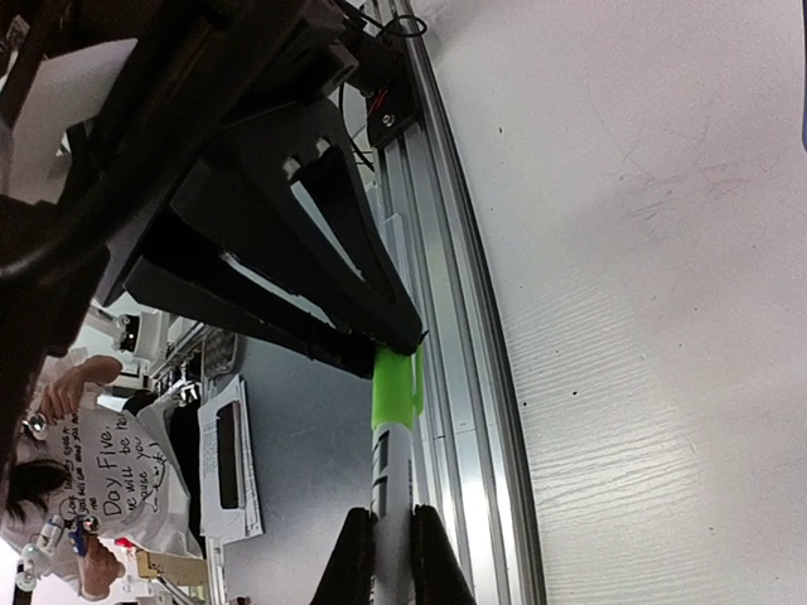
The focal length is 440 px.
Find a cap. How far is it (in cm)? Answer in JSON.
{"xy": [394, 392], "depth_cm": 11.8}
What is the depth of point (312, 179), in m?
0.128
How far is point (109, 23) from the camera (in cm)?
6.5
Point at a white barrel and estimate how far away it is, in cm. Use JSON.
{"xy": [392, 484], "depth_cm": 9.4}
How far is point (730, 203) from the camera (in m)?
0.198
